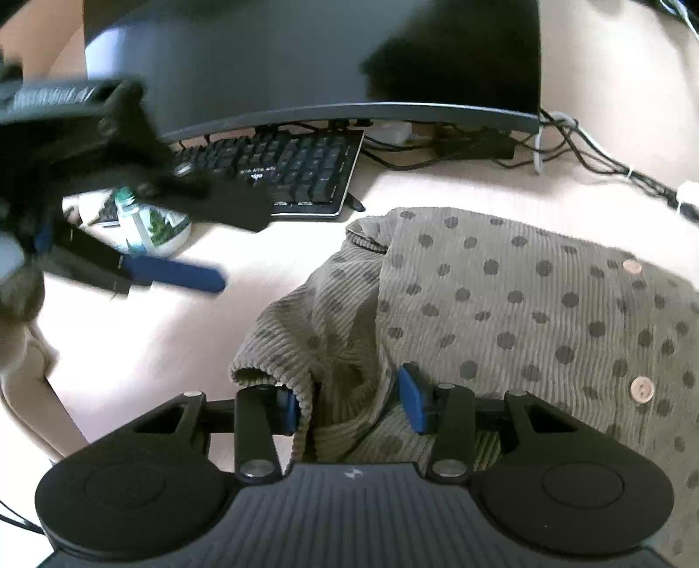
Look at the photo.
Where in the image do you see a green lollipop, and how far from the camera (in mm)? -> The camera can't see the green lollipop from here.
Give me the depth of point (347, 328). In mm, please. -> 142 mm or so.
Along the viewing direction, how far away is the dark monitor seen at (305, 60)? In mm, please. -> I'd say 246 mm.
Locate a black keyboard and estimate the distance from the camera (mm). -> (288, 171), 271 mm
